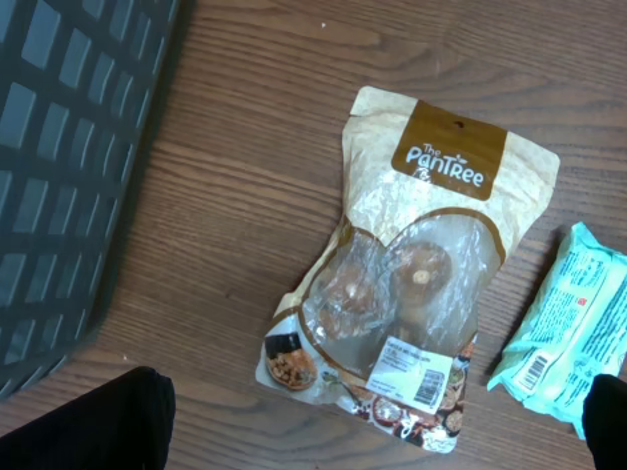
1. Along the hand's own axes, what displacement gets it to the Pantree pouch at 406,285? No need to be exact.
2 cm right, 8 cm down, 17 cm forward.
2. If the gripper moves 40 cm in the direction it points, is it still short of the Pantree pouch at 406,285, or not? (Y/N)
N.
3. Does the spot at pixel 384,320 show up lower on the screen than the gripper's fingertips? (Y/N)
N.
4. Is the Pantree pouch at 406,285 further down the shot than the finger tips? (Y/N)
N.
